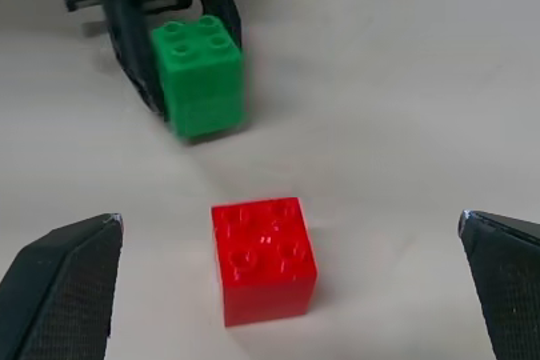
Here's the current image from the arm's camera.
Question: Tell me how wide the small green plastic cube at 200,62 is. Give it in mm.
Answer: 31 millimetres

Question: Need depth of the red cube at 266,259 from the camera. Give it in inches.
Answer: 5.9 inches

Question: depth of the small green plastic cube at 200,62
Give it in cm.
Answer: 18.9 centimetres

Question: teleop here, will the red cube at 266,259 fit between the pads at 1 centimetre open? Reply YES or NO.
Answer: NO

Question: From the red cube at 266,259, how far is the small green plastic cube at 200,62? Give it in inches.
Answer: 3.1 inches

